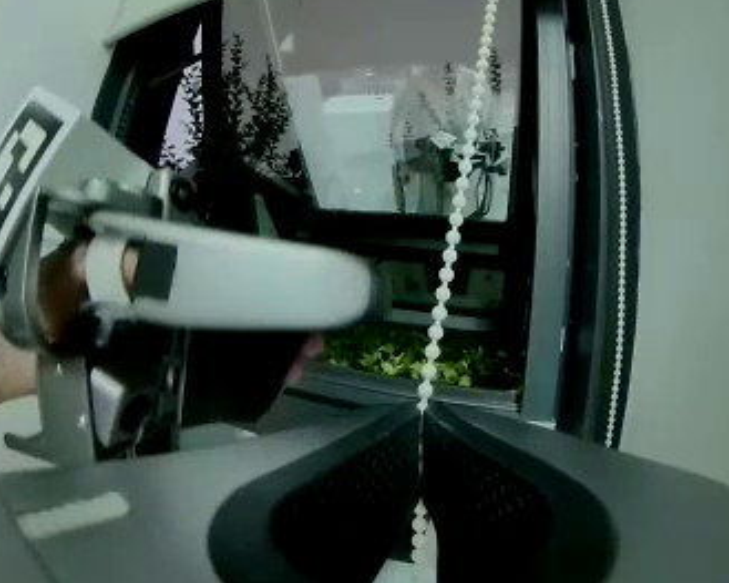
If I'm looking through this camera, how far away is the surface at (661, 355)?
16.7 centimetres
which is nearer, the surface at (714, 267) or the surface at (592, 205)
The surface at (714, 267)
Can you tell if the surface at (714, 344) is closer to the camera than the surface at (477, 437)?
No
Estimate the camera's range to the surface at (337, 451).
8.0 centimetres
